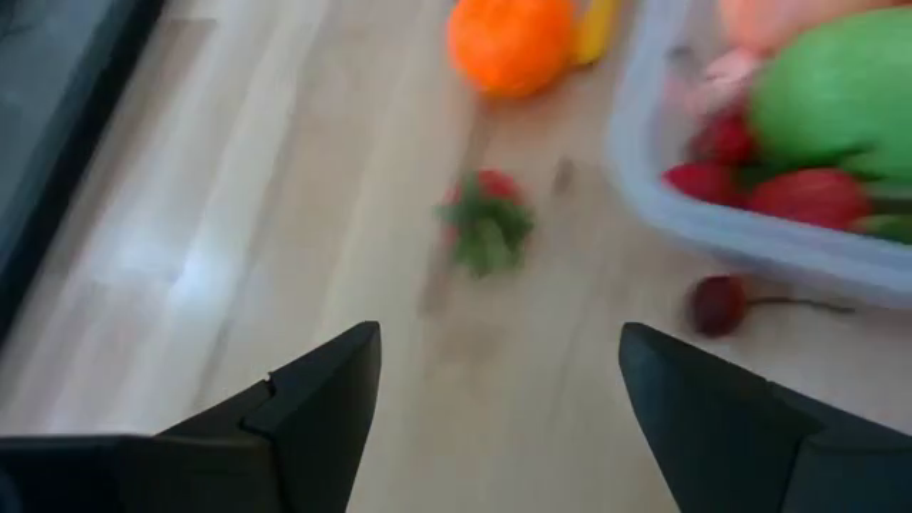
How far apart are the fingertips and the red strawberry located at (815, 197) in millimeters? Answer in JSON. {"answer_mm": 110}
